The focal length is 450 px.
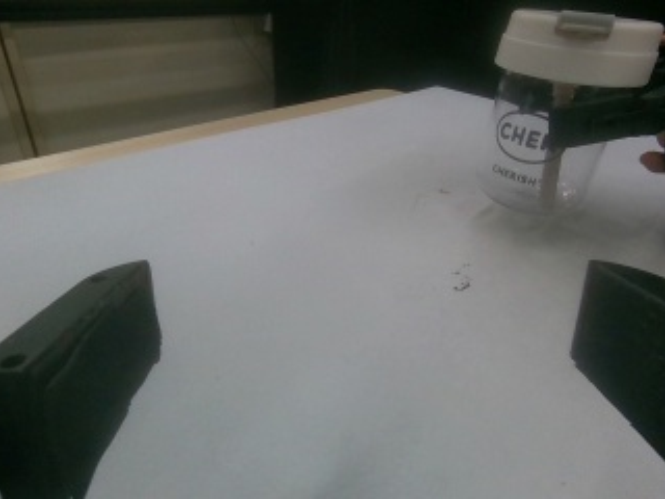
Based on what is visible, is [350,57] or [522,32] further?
[350,57]

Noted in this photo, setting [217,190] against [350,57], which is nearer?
[217,190]

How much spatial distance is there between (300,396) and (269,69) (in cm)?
190.8

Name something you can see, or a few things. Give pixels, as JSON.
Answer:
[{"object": "clear jar", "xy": [543, 156]}]

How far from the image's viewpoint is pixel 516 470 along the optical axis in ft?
0.542

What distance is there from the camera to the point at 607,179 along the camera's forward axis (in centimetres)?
41.2

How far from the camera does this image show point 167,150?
0.411m

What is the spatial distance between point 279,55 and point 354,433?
1.568m

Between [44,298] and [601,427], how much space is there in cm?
26.6

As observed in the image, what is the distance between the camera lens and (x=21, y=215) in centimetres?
29.9

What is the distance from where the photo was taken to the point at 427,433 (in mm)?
176

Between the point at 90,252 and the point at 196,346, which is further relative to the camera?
the point at 90,252

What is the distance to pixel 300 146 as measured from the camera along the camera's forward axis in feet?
1.449

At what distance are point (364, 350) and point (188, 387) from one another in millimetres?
80

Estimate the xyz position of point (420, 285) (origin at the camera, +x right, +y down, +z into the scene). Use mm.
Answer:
(50, 21, 259)

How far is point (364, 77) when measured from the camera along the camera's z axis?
3.979ft

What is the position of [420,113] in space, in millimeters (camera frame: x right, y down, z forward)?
(110, -171, 569)

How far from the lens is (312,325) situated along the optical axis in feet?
0.736
